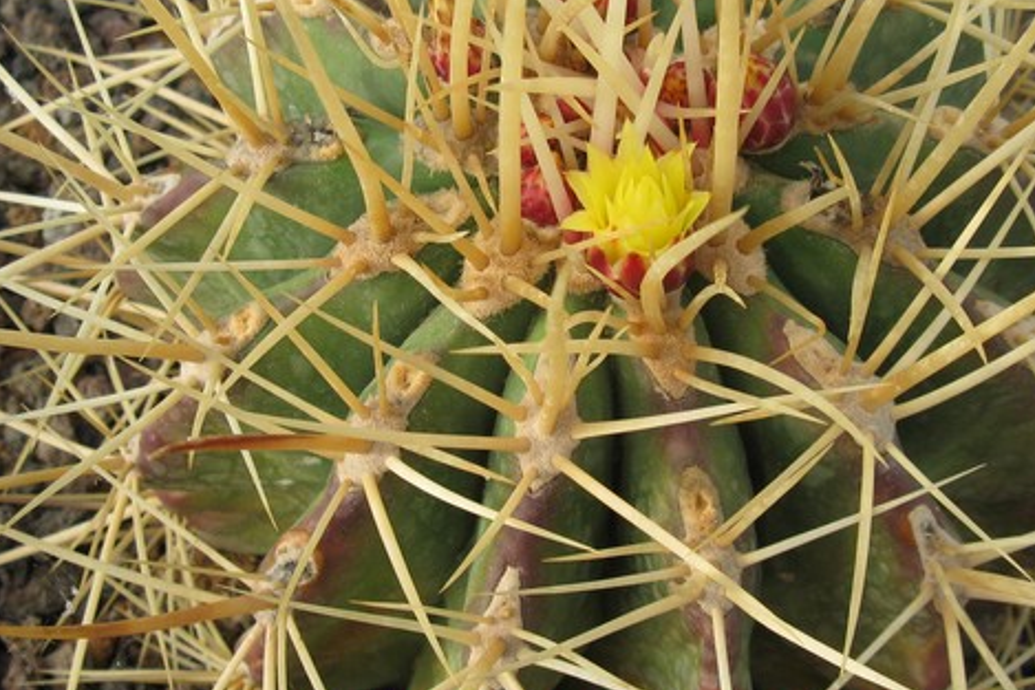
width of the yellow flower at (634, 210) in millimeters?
27
